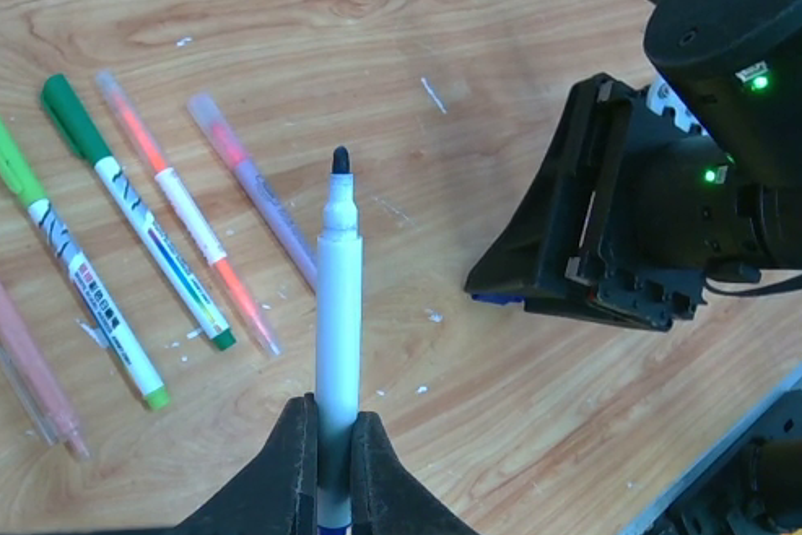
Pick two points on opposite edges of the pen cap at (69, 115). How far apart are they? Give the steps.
Actual size ≈ 4.0 cm
Endpoints: (47, 81), (99, 160)
Size in pixels = √((99 - 47)² + (160 - 81)²) = 95 px
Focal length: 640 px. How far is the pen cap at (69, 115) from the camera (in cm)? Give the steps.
Distance = focal length · actual size / size in pixels = 640 · 4.0 / 95 = 26.9 cm
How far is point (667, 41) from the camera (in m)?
0.18
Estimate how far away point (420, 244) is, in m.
0.36
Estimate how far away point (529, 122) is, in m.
0.43
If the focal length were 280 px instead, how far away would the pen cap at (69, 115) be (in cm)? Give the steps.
Distance = focal length · actual size / size in pixels = 280 · 4.0 / 95 = 11.8 cm
